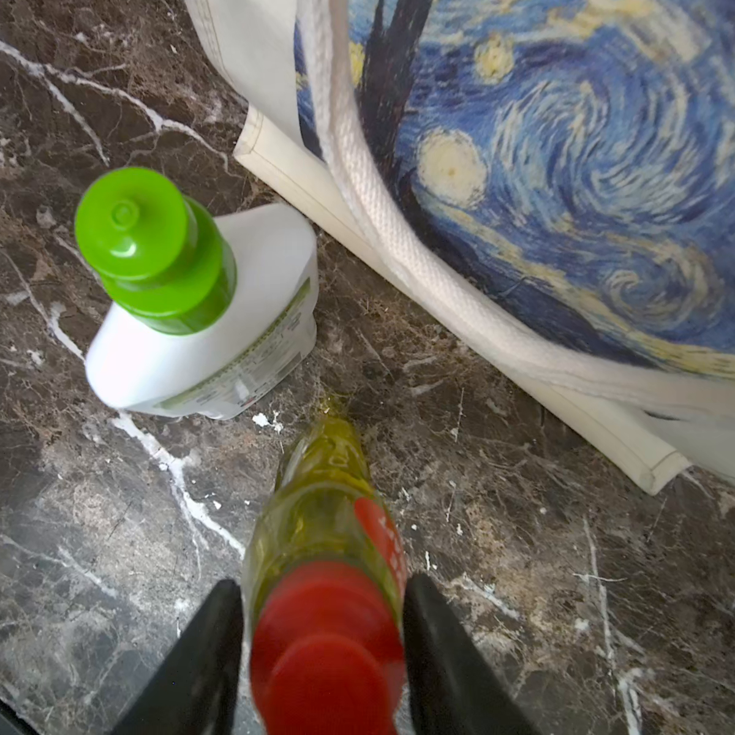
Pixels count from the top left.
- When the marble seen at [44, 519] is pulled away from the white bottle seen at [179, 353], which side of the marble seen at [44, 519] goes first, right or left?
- Left
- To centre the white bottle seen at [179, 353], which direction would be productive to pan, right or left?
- Left
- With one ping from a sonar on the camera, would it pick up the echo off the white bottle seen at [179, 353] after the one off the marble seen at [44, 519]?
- No
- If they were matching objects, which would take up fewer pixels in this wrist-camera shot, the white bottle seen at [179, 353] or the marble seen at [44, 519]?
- The marble
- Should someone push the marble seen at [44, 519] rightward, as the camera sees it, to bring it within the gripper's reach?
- Yes
